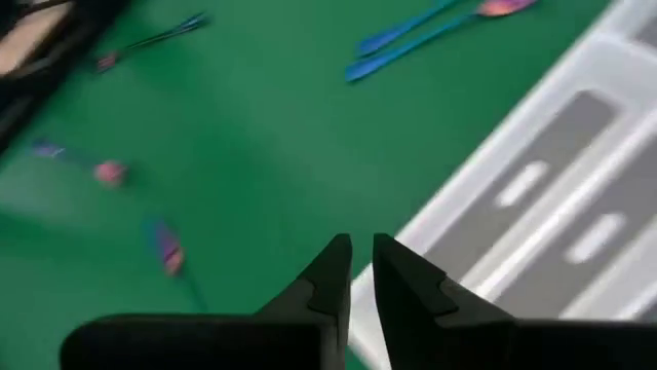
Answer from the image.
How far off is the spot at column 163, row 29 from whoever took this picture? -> It's 40.4 cm away.
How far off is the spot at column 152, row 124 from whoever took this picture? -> It's 37.2 cm away.
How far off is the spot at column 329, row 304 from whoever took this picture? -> It's 6.1 cm away.
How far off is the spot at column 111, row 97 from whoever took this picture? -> It's 40.2 cm away.
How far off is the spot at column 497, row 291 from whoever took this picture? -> It's 23.3 cm away.
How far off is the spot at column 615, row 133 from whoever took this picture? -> It's 23.3 cm away.
